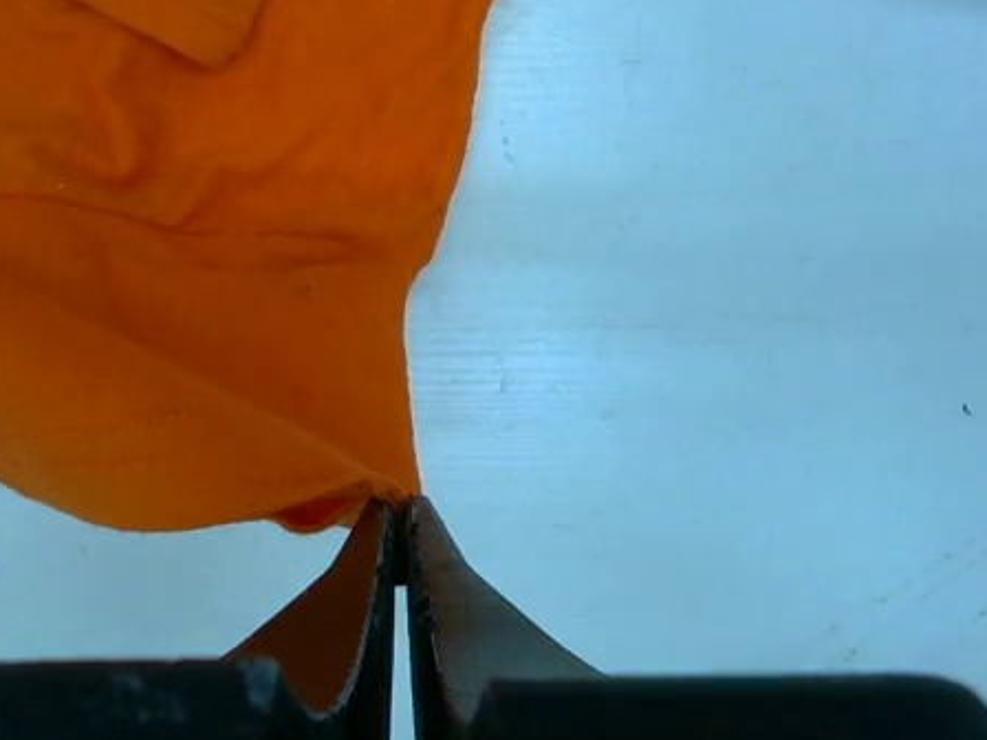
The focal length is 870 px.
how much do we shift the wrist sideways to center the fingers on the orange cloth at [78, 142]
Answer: Left 93 millimeters.
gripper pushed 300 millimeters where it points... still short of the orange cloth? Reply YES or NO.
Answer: NO.
